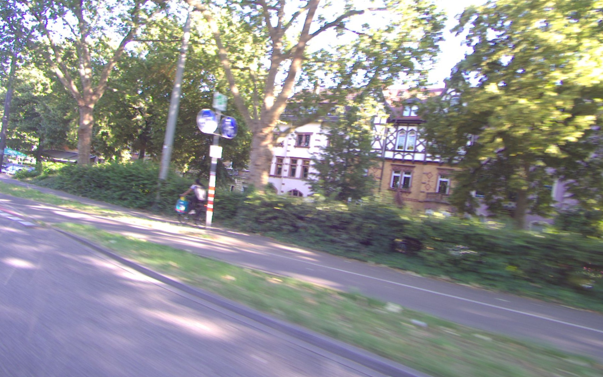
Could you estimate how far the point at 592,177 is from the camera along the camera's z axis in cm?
1713

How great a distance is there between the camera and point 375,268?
315 inches

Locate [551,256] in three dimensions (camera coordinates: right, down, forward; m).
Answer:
(5.32, 1.38, 6.96)

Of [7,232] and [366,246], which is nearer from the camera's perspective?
[7,232]

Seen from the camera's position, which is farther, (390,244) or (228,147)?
(228,147)

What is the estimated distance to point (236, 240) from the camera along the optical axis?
370 inches

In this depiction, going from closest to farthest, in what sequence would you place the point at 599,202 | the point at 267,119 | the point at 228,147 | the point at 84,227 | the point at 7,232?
the point at 7,232, the point at 84,227, the point at 267,119, the point at 599,202, the point at 228,147

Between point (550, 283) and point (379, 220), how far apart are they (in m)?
3.99

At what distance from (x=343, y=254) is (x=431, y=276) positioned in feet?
7.54

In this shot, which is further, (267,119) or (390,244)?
(267,119)

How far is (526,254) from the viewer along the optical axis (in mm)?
7096

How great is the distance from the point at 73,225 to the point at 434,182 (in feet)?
97.9

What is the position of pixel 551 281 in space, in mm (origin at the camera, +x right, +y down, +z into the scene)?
(5513, 1965, 7171)

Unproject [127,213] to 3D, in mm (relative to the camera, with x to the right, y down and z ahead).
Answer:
(-6594, 927, 12723)

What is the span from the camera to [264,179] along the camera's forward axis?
1199cm

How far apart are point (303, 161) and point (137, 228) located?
30503mm

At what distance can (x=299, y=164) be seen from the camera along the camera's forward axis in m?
39.6

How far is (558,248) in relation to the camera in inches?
272

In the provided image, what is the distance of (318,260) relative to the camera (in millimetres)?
8121

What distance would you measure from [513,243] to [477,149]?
11.1 meters

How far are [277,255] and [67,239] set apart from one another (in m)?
4.59

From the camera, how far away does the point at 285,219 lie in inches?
429

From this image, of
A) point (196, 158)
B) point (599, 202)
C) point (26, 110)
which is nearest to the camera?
point (599, 202)
